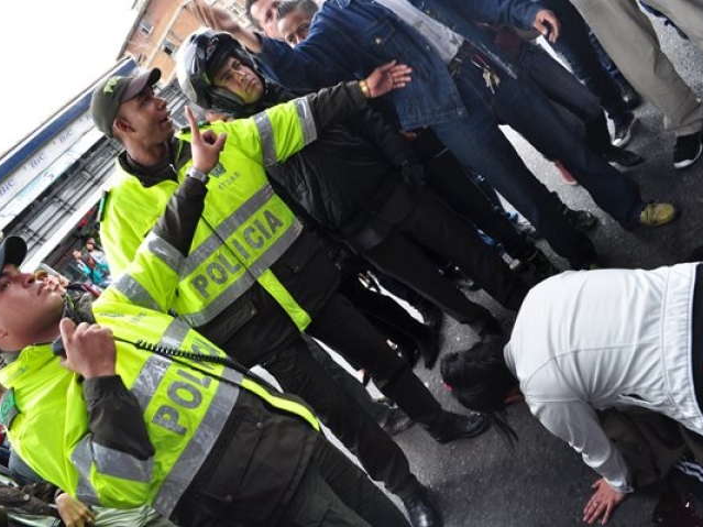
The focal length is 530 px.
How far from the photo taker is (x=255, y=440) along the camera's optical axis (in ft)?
5.39

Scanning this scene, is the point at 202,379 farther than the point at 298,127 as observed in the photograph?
No

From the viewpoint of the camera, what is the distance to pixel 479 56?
7.96 feet

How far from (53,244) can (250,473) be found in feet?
26.9

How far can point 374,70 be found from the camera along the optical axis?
7.59 ft

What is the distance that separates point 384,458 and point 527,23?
202cm

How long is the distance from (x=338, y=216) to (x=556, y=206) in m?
1.12

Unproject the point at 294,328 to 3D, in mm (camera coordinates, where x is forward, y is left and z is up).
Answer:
(2291, 246, -280)

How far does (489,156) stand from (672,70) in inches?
41.5

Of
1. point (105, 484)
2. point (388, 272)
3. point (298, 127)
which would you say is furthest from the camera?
point (388, 272)

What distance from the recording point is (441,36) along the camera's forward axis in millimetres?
2370

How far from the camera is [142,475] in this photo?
1.42m

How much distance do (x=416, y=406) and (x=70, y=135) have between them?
11922 mm

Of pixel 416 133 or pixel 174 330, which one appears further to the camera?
pixel 416 133

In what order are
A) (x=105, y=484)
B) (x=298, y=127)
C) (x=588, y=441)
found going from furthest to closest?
(x=298, y=127) > (x=588, y=441) > (x=105, y=484)

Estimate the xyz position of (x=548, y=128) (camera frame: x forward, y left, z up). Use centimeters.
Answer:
(254, -94, 65)

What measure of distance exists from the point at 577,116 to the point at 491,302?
119 centimetres

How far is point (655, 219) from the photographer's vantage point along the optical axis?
8.80 feet

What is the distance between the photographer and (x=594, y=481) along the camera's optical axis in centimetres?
209

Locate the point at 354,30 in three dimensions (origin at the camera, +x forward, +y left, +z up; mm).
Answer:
(2357, -15, 1034)

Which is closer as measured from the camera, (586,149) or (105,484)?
(105,484)

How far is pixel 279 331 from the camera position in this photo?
2.25m

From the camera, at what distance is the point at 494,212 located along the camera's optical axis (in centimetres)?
288
